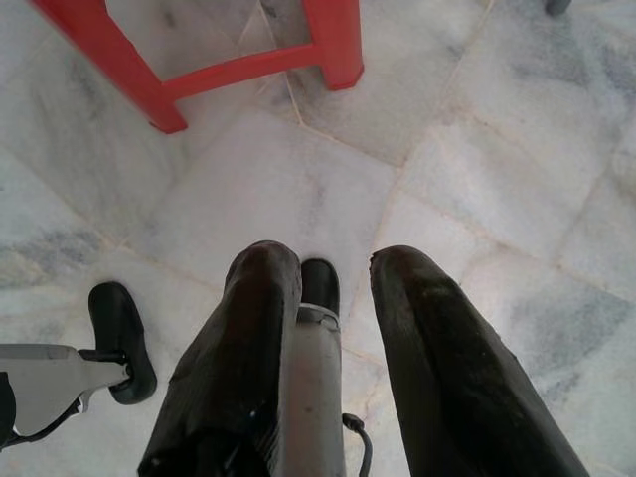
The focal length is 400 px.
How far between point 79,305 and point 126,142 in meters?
0.280

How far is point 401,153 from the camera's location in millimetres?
625

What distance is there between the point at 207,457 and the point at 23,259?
29.85 inches

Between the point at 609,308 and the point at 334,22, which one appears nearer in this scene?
the point at 334,22

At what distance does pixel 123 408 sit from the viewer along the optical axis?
66.6 cm

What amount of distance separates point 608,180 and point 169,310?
0.732 m

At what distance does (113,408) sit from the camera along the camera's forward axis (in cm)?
66.7

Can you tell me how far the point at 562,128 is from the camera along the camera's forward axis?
2.024 feet

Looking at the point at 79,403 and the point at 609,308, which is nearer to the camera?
the point at 79,403

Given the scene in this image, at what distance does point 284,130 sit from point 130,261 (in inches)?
12.96

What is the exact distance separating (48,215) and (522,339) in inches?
31.34

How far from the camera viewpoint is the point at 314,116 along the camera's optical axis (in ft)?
2.071

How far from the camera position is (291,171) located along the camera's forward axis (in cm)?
63.5

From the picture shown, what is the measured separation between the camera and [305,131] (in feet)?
2.076

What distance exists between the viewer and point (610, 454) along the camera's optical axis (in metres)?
0.624

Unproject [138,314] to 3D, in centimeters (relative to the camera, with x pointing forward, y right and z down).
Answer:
(65.7, -28.2, 13.1)

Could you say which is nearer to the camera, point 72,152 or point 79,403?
point 79,403

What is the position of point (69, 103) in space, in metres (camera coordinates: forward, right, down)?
(0.656, -0.394, -0.215)

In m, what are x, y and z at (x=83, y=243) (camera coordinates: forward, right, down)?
(0.659, -0.372, 0.016)

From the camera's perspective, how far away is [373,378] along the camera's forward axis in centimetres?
63.5

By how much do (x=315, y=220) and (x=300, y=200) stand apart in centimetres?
3.9
